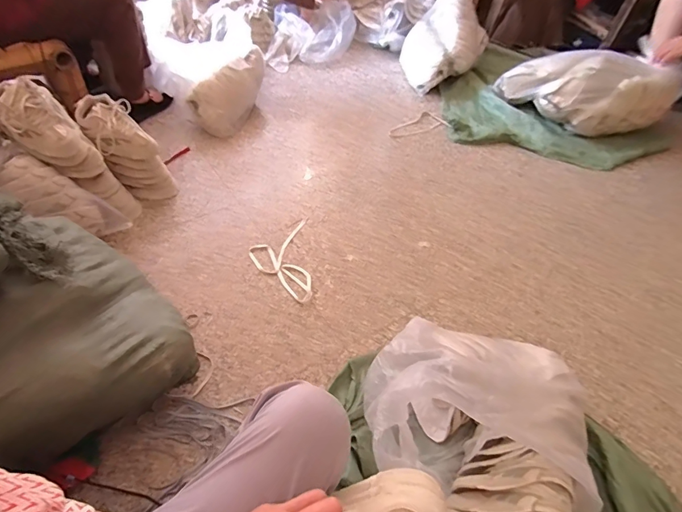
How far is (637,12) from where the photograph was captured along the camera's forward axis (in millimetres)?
1957

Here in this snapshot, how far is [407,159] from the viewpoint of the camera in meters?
1.613

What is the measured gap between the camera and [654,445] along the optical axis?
3.301 feet

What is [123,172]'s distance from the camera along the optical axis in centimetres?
124.0

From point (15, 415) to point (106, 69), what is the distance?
144.9cm

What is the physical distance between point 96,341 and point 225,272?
18.62 inches

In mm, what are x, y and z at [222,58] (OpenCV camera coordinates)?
(-526, -839, 1894)

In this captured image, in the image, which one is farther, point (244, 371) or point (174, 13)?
point (174, 13)

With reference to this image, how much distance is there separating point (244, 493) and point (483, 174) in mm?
1420

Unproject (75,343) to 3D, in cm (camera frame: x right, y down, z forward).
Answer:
(-46.7, 15.3, 68.8)

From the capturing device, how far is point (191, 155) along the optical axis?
1493mm

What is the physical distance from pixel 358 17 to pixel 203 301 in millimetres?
1655

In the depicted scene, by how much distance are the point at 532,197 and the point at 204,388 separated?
3.953ft

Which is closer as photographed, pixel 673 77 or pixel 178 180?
pixel 178 180

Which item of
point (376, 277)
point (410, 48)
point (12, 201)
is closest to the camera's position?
point (12, 201)

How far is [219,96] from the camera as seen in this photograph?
154.5 cm

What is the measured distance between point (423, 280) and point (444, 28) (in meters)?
1.218

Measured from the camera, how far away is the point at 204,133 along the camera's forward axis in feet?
5.199

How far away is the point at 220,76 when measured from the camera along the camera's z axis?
5.034ft

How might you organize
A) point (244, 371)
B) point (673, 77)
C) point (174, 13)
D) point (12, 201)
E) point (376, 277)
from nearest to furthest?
point (12, 201), point (244, 371), point (376, 277), point (673, 77), point (174, 13)

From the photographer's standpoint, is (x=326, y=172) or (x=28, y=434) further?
(x=326, y=172)

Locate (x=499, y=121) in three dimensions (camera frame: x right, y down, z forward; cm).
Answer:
(59.2, -50.2, 178.6)

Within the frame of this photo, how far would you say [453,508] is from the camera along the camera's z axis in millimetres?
787
